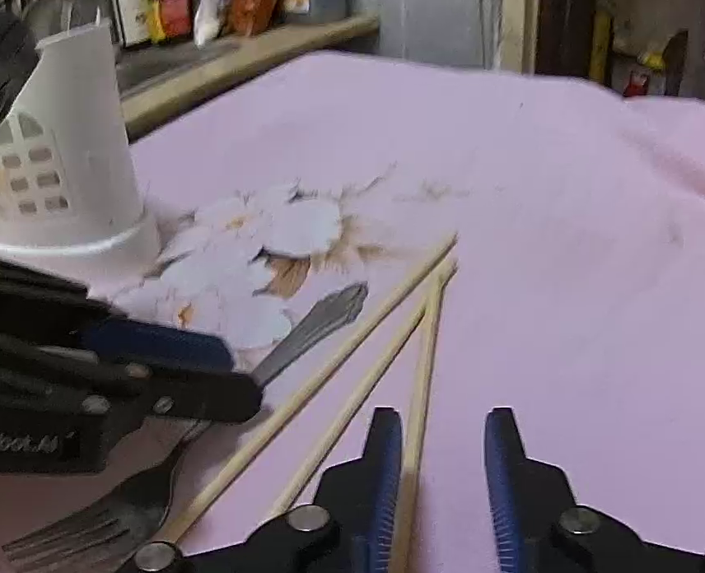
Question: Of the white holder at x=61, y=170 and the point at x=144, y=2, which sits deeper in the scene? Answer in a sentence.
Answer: Of the white holder at x=61, y=170 and the point at x=144, y=2, the one with the larger depth is the point at x=144, y=2.

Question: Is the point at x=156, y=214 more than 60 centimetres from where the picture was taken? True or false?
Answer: false

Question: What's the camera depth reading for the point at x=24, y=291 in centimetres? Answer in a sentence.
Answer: From the lens, the point at x=24, y=291 is about 15.5 centimetres away.

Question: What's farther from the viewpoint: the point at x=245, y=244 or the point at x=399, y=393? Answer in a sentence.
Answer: Comparing how far the point at x=245, y=244 and the point at x=399, y=393 are from the camera, the farther is the point at x=245, y=244.

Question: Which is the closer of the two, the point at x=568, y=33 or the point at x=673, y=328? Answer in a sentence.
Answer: Of the point at x=673, y=328 and the point at x=568, y=33, the one nearer the lens is the point at x=673, y=328.

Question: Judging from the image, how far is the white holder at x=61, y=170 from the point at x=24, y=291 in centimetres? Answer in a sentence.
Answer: In the real scene, the white holder at x=61, y=170 and the point at x=24, y=291 are separated by 8.9 centimetres, point to point.

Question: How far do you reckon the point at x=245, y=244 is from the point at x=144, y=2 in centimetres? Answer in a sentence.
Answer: A straight line from the point at x=245, y=244 to the point at x=144, y=2 would be 78.3 centimetres long.

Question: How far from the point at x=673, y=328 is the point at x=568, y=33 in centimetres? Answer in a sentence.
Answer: The actual distance between the point at x=568, y=33 and the point at x=673, y=328 is close to 127.7 centimetres.

